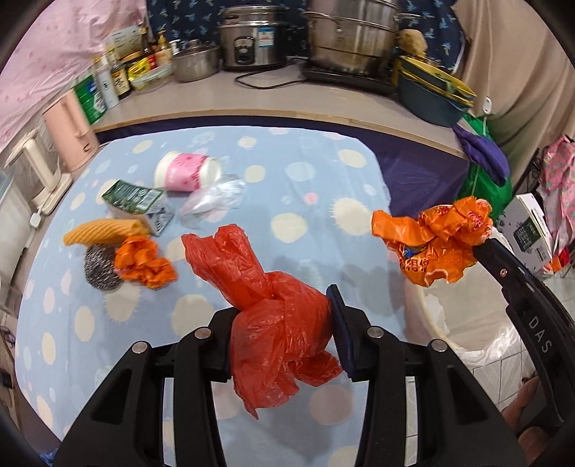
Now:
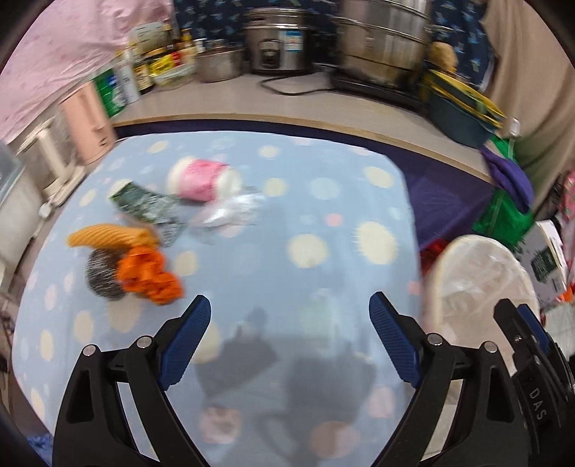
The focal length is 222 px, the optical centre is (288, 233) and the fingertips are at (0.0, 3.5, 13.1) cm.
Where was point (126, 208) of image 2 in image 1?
[117, 203]
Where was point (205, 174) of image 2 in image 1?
[190, 166]
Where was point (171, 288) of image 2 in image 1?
[165, 272]
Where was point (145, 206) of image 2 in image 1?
[135, 199]
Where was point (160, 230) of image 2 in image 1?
[151, 220]
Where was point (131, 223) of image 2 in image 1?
[124, 216]
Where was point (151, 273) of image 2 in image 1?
[145, 259]
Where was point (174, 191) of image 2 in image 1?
[161, 184]
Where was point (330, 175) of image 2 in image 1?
[306, 159]
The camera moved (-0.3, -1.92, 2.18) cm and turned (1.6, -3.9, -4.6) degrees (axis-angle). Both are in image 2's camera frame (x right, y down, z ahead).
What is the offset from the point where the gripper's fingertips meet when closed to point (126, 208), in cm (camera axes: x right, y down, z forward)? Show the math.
In image 1: (117, 203)
Lens distortion: too large to triangulate
Depth ≈ 23.3 cm
Right of the camera ≈ -21.3 cm
Down from the camera ≈ -3.3 cm
From the fingertips = (right, down, depth) − fingertips = (-21.3, -3.3, 23.3) − (0.0, 3.5, 13.1) = (-21.3, -6.8, 10.2) cm
Would closing now pinch that exact spot? no
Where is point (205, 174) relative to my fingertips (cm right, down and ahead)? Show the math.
In image 1: (190, 166)
Lens distortion: too large to triangulate
Depth ≈ 26.7 cm
Right of the camera ≈ -10.8 cm
Down from the camera ≈ -7.6 cm
From the fingertips = (right, down, depth) − fingertips = (-10.8, -7.6, 26.7) − (0.0, 3.5, 13.1) = (-10.8, -11.1, 13.6) cm
Would closing now pinch that exact spot? no
